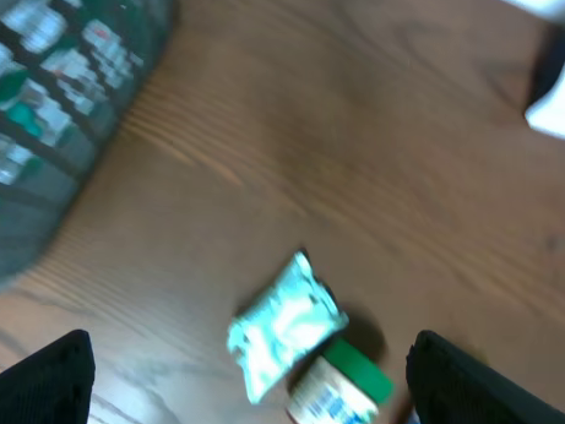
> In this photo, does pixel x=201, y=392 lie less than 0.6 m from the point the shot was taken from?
Yes
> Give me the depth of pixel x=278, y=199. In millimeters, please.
431 mm
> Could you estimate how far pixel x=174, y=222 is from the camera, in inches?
16.2 in
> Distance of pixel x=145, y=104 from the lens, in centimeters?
42.7 cm
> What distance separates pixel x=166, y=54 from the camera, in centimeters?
43.9 cm
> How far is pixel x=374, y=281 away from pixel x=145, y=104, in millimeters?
313 mm
